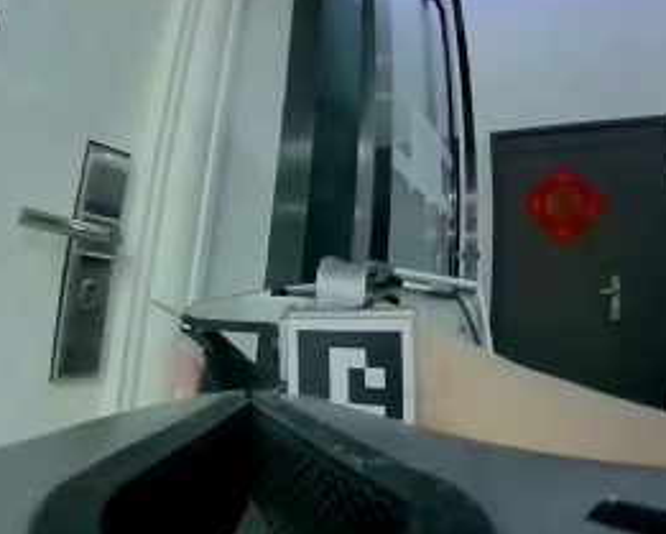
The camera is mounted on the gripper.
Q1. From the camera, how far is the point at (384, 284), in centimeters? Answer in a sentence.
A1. From the viewpoint of this photo, the point at (384, 284) is 22.7 cm away.

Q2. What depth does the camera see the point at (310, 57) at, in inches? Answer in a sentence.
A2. Along the camera's viewing axis, the point at (310, 57) is 31.6 in out.

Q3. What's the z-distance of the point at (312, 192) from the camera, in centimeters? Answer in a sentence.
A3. The distance from the camera to the point at (312, 192) is 77.0 cm.

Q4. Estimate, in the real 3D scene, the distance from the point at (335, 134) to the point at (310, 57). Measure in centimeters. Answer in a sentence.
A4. The distance from the point at (335, 134) to the point at (310, 57) is 18.8 cm.

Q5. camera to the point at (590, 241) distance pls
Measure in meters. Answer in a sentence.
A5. The depth of the point at (590, 241) is 3.649 m.

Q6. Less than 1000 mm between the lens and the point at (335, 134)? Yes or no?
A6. Yes

